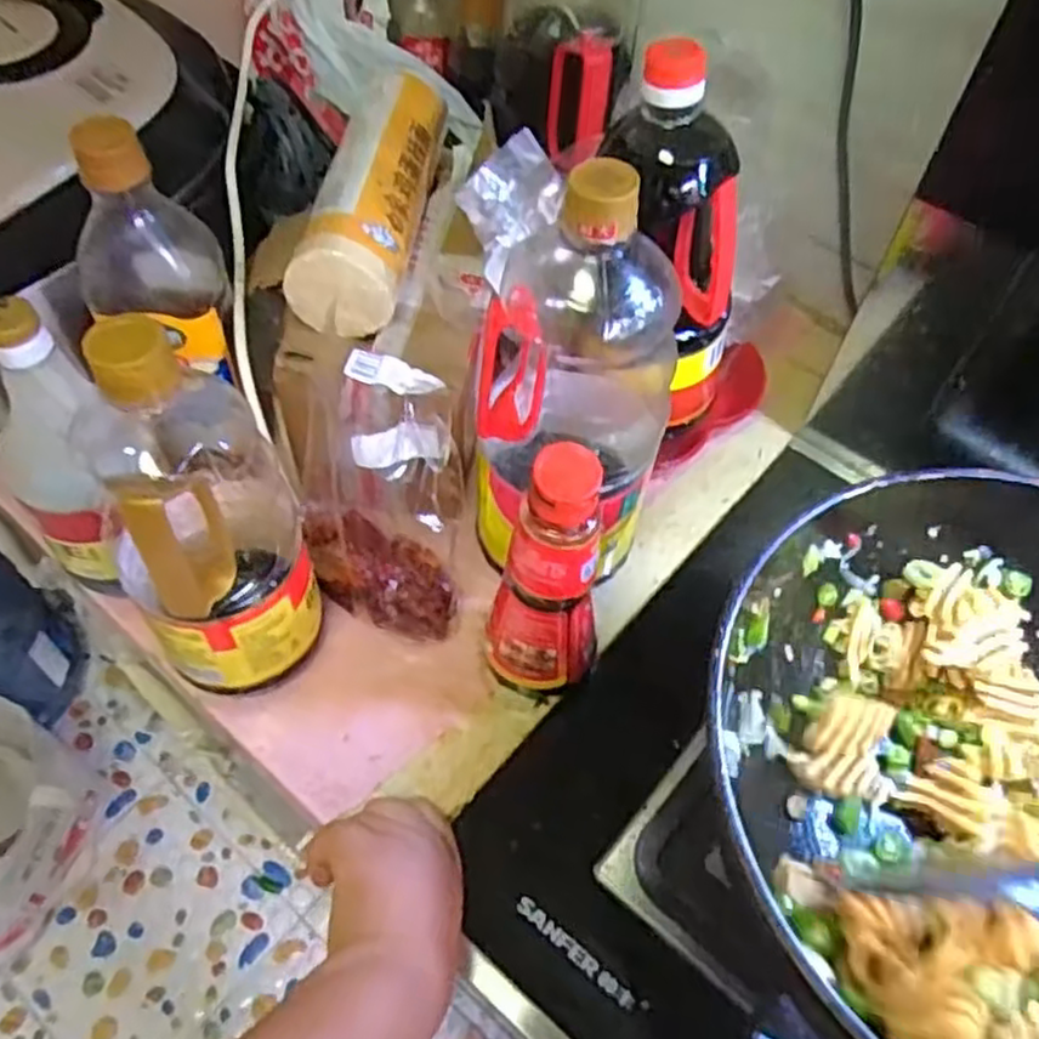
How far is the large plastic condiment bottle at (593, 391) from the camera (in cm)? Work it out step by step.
Endpoints: (611, 159), (498, 569)
Real span ≈ 24.5 cm
Span in the image = √((611 − 498)² + (569 − 159)²) = 425 px
Focal length ≈ 870 px
Depth = focal length × real span ÷ span in the image = 870 × 24.5 ÷ 425 = 50.2 cm
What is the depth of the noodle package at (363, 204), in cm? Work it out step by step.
Endpoints: (406, 73), (326, 334)
Real span ≈ 18.1 cm
Span in the image = √((406 − 326)² + (334 − 73)²) = 273 px
Depth = focal length × real span ÷ span in the image = 870 × 18.1 ÷ 273 = 57.7 cm
